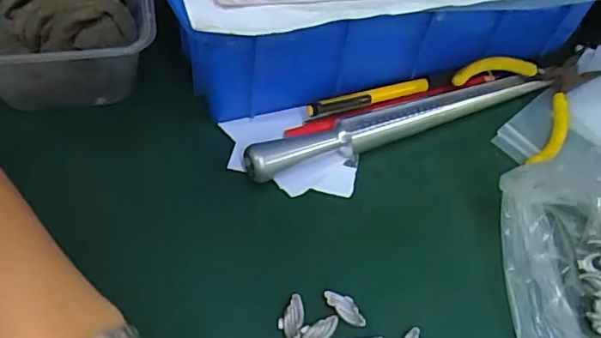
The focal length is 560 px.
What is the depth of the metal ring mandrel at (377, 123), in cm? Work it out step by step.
Opposite edges: (244, 166), (550, 82)
Real size ~ 19.8 cm
Size in the image = sqrt((550 - 244)**2 + (166 - 82)**2) = 317 px
Distance = focal length * real size / size in the image = 560 * 19.8 / 317 = 35.0 cm
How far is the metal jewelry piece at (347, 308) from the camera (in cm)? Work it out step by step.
Opposite edges: (327, 290), (364, 326)
Real size ~ 2.6 cm
Size in the image = sqrt((364 - 327)**2 + (326 - 290)**2) = 52 px
Distance = focal length * real size / size in the image = 560 * 2.6 / 52 = 28.0 cm
